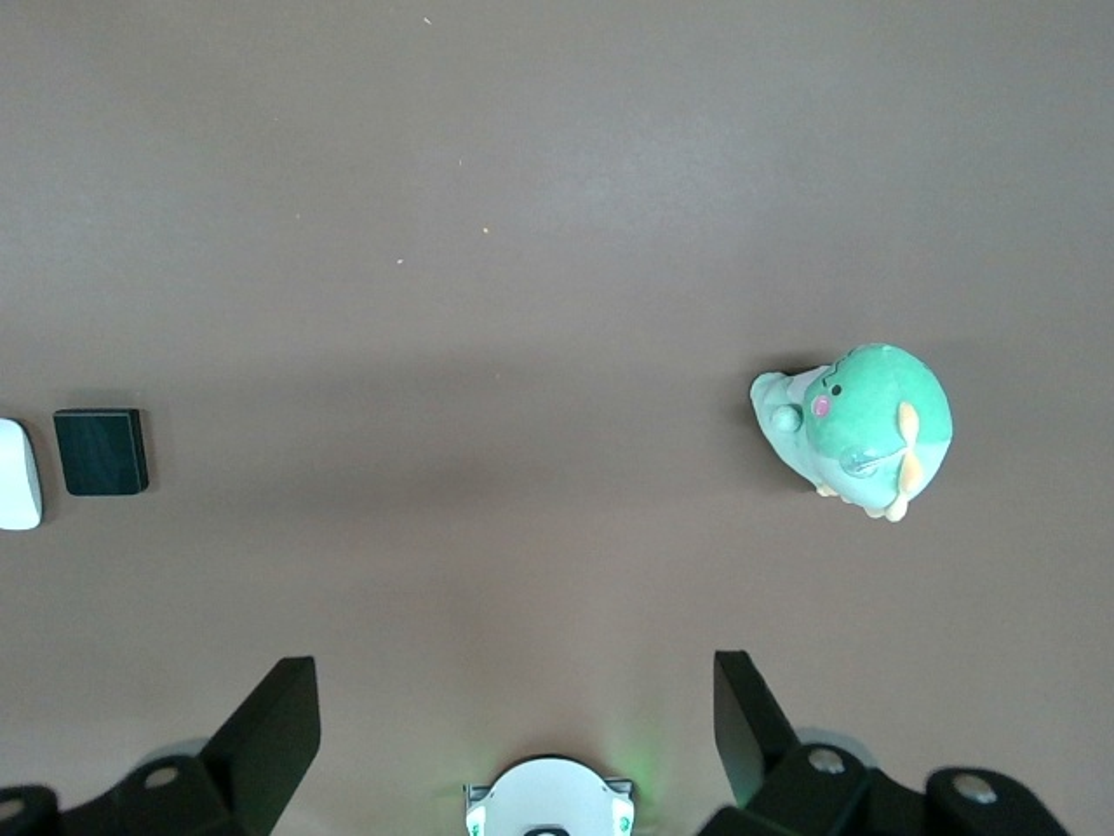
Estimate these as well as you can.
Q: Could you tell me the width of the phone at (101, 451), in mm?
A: That'd be about 79 mm.
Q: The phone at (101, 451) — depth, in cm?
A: That's 63.4 cm.
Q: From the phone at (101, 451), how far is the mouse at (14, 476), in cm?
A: Somewhere around 9.1 cm.
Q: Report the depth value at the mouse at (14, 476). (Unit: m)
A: That's 0.640 m.
